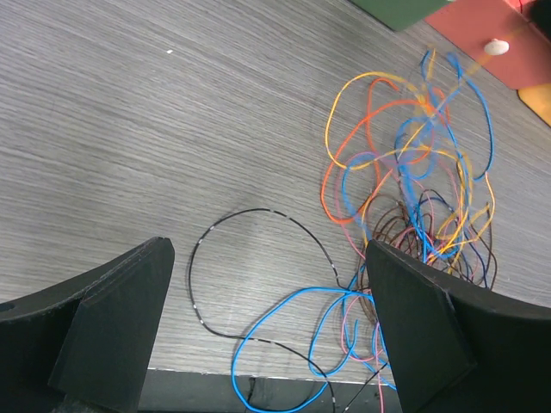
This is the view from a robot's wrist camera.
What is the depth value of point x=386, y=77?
322mm
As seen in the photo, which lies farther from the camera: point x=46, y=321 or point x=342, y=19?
Point x=342, y=19
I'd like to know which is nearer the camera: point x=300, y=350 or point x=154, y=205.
Point x=154, y=205
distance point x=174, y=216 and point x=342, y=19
227mm
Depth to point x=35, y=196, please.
201mm
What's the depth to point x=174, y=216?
237mm
